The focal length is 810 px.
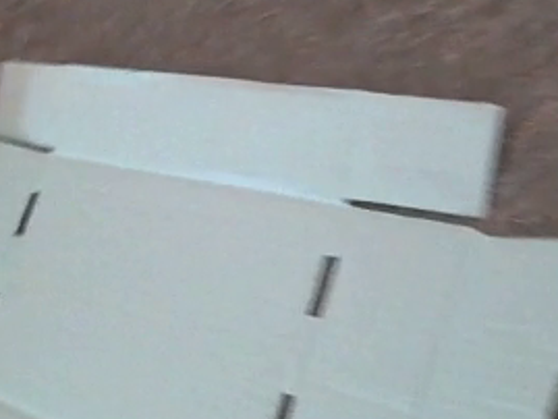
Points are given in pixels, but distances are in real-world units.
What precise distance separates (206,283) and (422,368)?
83mm

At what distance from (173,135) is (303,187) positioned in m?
0.065

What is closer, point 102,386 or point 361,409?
point 361,409

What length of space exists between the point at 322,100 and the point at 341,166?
2.7cm

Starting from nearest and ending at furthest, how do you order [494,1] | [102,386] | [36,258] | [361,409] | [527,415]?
[527,415]
[361,409]
[494,1]
[102,386]
[36,258]

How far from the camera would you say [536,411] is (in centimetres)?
21.9

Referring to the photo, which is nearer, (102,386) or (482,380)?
(482,380)

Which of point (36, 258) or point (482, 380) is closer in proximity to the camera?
point (482, 380)

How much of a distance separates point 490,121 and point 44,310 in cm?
18.2

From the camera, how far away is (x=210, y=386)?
0.269 m

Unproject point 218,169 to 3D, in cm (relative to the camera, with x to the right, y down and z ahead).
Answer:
(-2.2, -1.5, 29.9)

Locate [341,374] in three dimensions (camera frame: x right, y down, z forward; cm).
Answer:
(1.9, 4.9, 24.9)

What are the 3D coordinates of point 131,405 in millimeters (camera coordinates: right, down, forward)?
(-51, 67, 281)

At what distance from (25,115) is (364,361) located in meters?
0.197

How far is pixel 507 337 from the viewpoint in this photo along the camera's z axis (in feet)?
0.751

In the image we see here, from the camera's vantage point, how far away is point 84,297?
309 mm

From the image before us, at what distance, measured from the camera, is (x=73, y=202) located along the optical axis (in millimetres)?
329

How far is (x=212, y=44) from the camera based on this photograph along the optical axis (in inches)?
12.78

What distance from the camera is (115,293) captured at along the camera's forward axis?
30.2cm

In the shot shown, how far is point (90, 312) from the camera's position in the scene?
11.98 inches

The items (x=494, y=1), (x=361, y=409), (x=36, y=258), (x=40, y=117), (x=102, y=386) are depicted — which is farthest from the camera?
(x=40, y=117)

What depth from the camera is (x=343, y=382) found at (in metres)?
0.248

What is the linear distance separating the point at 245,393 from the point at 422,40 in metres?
0.132
